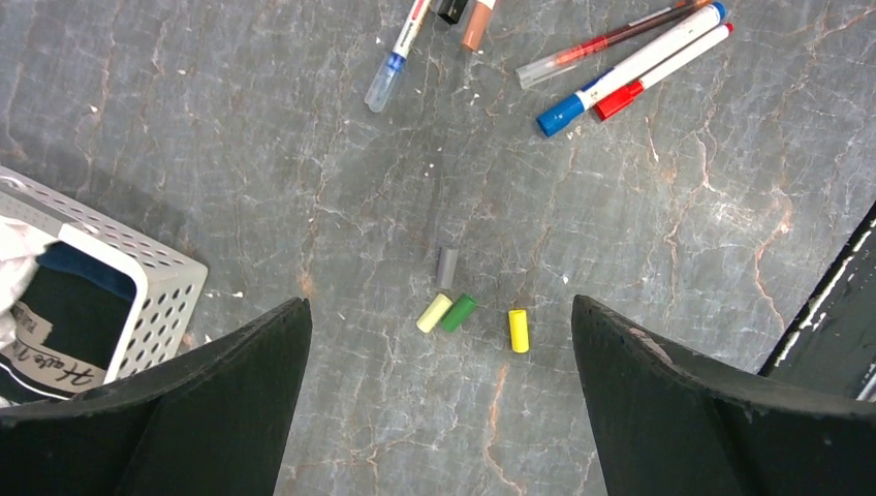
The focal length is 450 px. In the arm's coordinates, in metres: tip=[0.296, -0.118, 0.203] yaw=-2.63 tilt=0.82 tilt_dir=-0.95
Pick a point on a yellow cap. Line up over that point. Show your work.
Yellow cap: at (519, 314)
Where the gripper would land: (469, 257)
Offset right in the picture ≈ 0.037 m
Offset up in the picture ≈ -0.042 m
Picture right, in the arm's axes = (cos(yaw), sin(yaw)) = (cos(-2.63), sin(-2.63)) = (-0.872, -0.490)
Picture up, in the arm's axes = (-sin(yaw), cos(yaw)) = (0.490, -0.872)
Move = offset right · picture right + offset up · picture up = 0.037 · (-0.872, -0.490) + (-0.042) · (0.490, -0.872) = (-0.053, 0.018) m
New position = tip + move = (0.296, -0.118) + (-0.053, 0.018) = (0.243, -0.100) m
Length of the move = √((-0.053)² + 0.018²) = 0.056 m
Lined up before moving (within 0.02 m)? 0.056 ≥ 0.02, so no
